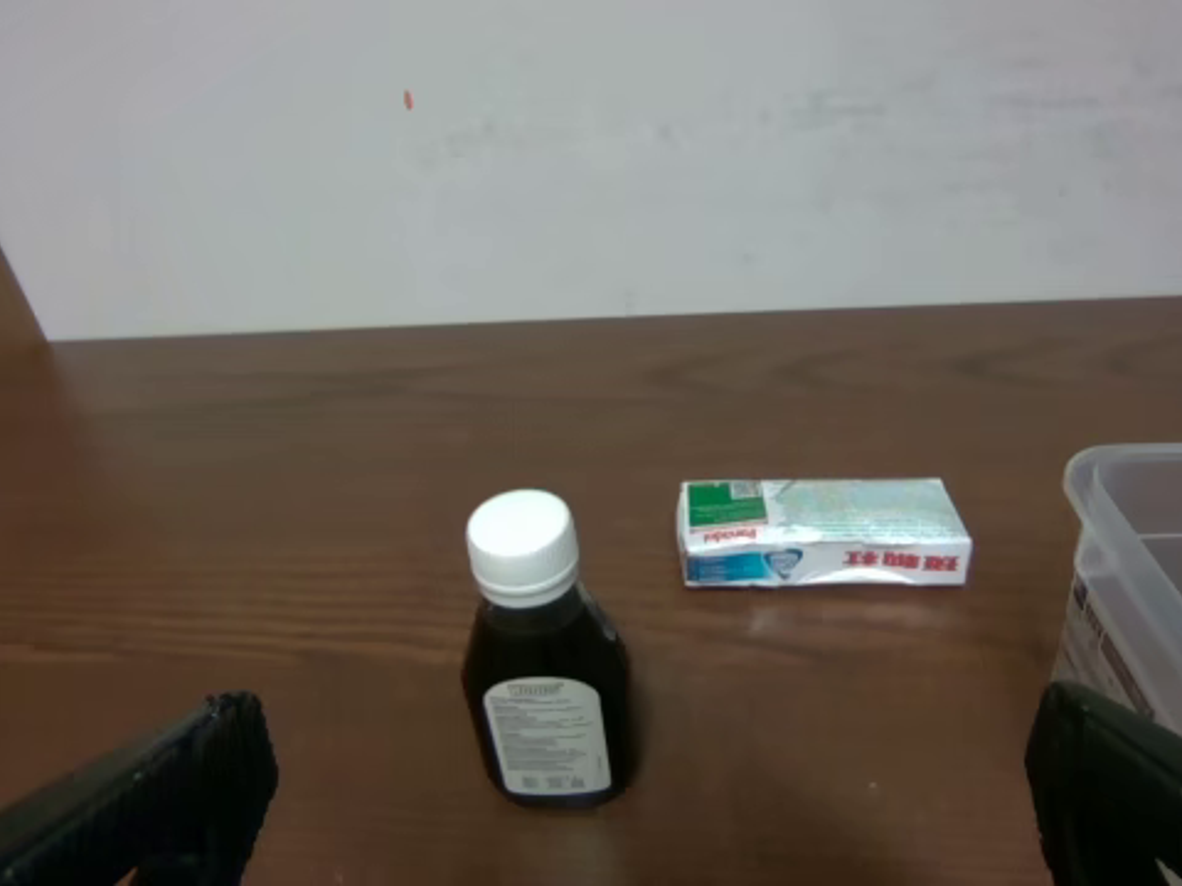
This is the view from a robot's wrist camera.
### Measured from the box at (776,532), is the bottle up or down in the camera frame?
Down

### Does the box at (776,532) have to shift right or left so it's in the horizontal middle of the photo?
Left

### Toward which side of the frame must the bottle be moved to get to the box at (776,532)? Say left or right.
Right

### Is the box at (776,532) narrow enough for fingers limited to a 30 millimeters opening?
Nope

